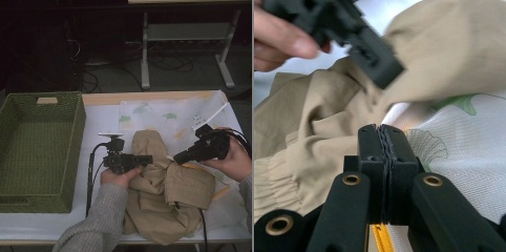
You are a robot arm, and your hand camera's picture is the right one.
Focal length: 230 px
### please estimate depth for the spot at pixel (377, 150)
Give it in inches.
3.4 inches

### Depth to the spot at pixel (397, 170), please. Give it in inches.
3.1 inches

### How far is the spot at pixel (400, 164) from where the picture was taken, in inches?
3.1 inches

### What's the depth to the spot at pixel (383, 140), in inches?
3.9 inches

### does the spot at pixel (393, 166) exceed 8 inches in distance from the camera
no

### nearer the camera? the spot at pixel (425, 181) or the spot at pixel (284, 60)
the spot at pixel (425, 181)

